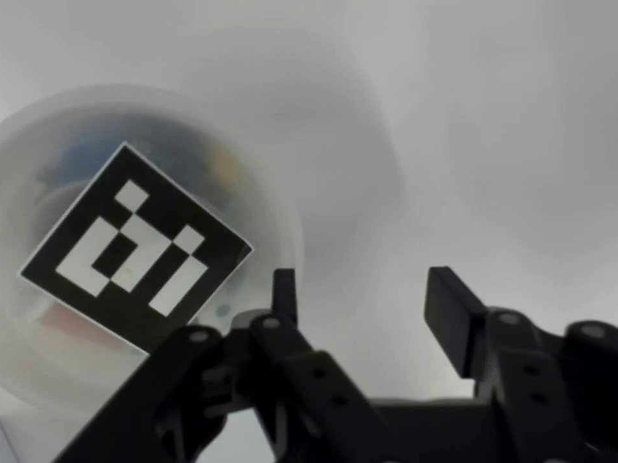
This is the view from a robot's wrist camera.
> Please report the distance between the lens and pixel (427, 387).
roughly 28.3 centimeters
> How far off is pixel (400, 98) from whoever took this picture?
roughly 23.6 centimeters
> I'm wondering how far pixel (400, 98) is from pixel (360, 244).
roughly 7.7 centimeters
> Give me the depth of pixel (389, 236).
roughly 25.5 centimeters
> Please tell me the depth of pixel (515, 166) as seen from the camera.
roughly 25.1 centimeters
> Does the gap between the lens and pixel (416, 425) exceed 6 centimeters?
yes
